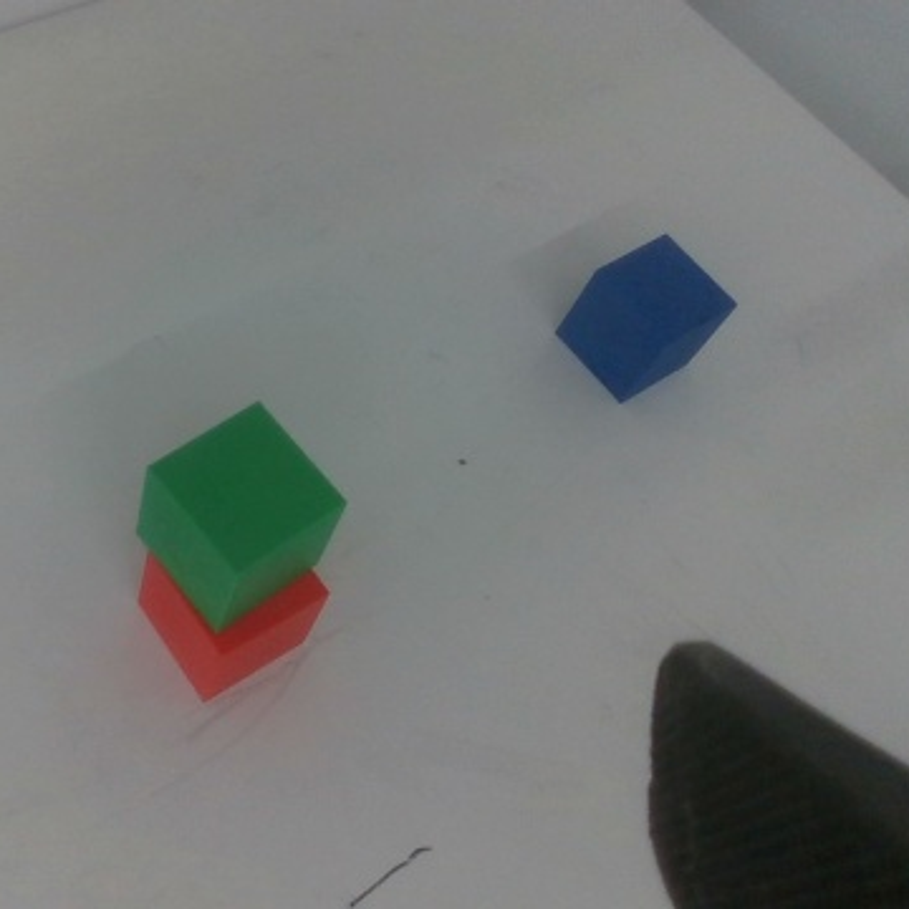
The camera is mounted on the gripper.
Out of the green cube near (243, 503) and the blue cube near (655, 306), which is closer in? The green cube is closest.
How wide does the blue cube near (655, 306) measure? I'd say 7.0 centimeters.
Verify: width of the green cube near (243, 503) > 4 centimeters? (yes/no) Yes
